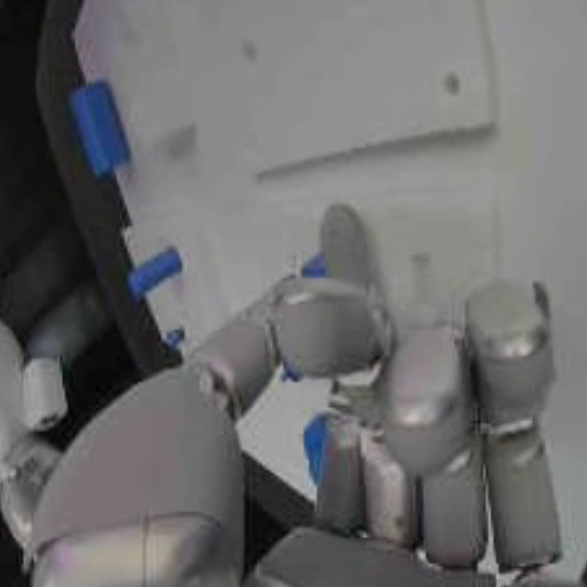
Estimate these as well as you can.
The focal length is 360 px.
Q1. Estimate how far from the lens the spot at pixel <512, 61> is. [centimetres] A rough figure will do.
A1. Its depth is about 8 cm.

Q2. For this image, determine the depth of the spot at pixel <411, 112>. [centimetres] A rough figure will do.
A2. Estimated at 10 cm.

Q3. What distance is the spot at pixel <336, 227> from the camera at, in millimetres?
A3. Around 125 mm.

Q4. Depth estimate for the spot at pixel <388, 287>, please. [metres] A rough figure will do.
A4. Roughly 0.13 m from the viewpoint.

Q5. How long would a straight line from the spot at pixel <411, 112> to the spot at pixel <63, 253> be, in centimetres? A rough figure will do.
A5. About 119 cm apart.

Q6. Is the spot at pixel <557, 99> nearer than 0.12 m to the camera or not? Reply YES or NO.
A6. YES

